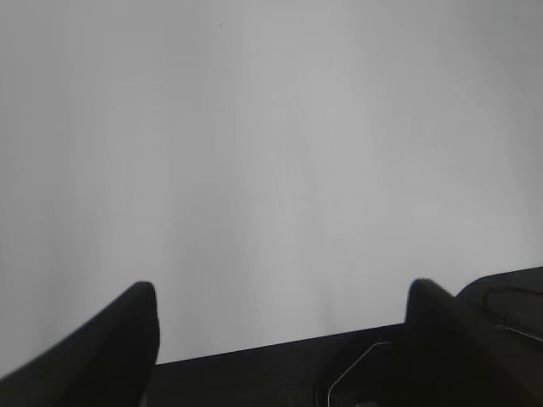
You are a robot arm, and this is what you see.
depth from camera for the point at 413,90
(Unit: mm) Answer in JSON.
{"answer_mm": 384}
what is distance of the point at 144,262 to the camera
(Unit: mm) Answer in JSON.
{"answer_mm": 363}
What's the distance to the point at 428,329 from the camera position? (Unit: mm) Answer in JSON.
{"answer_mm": 104}
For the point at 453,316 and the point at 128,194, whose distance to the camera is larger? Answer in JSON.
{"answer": "point at 128,194"}
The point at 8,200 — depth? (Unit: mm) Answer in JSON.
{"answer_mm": 385}
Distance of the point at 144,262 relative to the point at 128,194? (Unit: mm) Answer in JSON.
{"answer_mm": 63}
